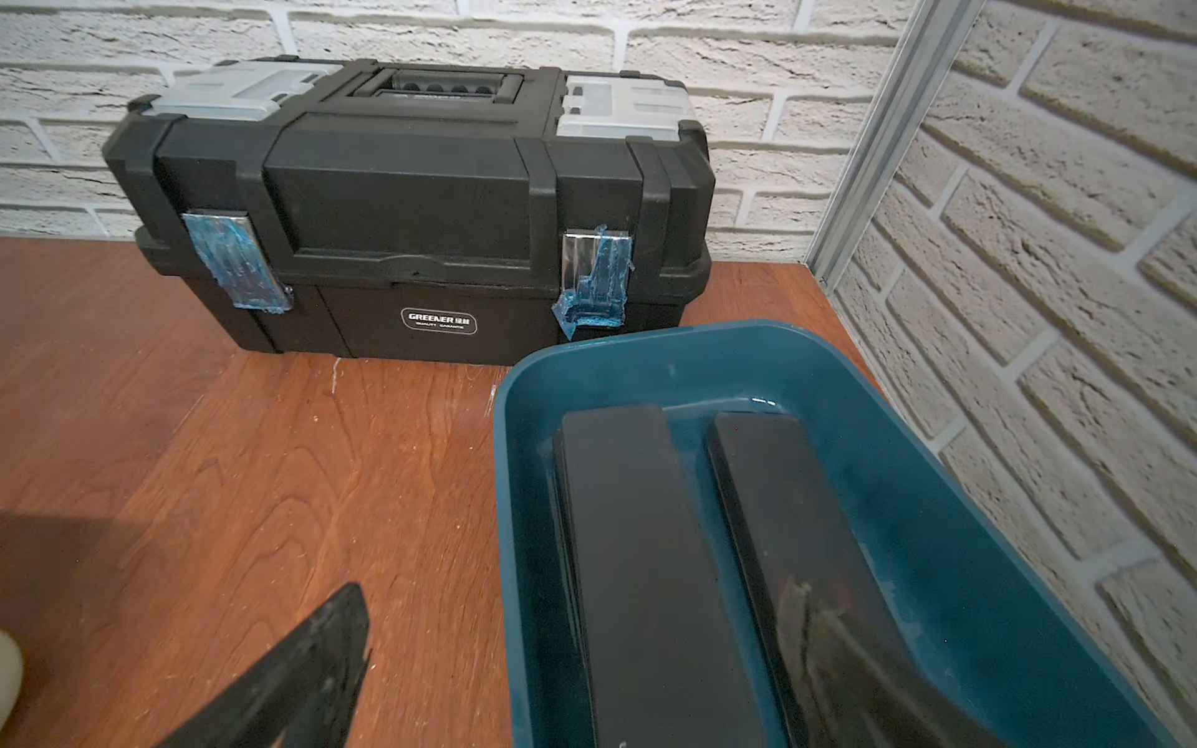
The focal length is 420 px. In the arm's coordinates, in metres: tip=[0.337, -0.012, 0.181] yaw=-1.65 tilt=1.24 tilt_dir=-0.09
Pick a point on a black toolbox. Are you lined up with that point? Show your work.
Black toolbox: at (408, 206)
Spot straight below the gripper: (567, 717)
Error right in the image ≈ -0.105 m
Error up in the image ≈ 0.216 m
Image right, in the arm's axes = (cos(yaw), sin(yaw)) = (cos(-1.65), sin(-1.65)) = (-0.079, -0.997)
Image up, in the arm's axes = (-sin(yaw), cos(yaw)) = (0.997, -0.079)
Move = error right × image right + error up × image up = -0.105 × (-0.079, -0.997) + 0.216 × (0.997, -0.079) = (0.224, 0.088) m
Goal = tip + move = (0.337, -0.012) + (0.224, 0.088) = (0.561, 0.076) m
Length of the move = √(0.224² + 0.088²) = 0.241 m
Lined up (within 0.02 m)? 0.241 ≥ 0.02, so no
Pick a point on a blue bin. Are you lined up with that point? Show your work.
Blue bin: at (972, 581)
Spot straight below the gripper: (567, 717)
Error right in the image ≈ 0.219 m
Error up in the image ≈ 0.054 m
Image right, in the arm's axes = (cos(yaw), sin(yaw)) = (cos(-1.65), sin(-1.65)) = (-0.079, -0.997)
Image up, in the arm's axes = (-sin(yaw), cos(yaw)) = (0.997, -0.079)
Move = error right × image right + error up × image up = 0.219 × (-0.079, -0.997) + 0.054 × (0.997, -0.079) = (0.037, -0.223) m
Goal = tip + move = (0.337, -0.012) + (0.037, -0.223) = (0.374, -0.235) m
Length of the move = √(0.037² + (-0.223)²) = 0.226 m
Lined up (within 0.02 m)? 0.226 ≥ 0.02, so no
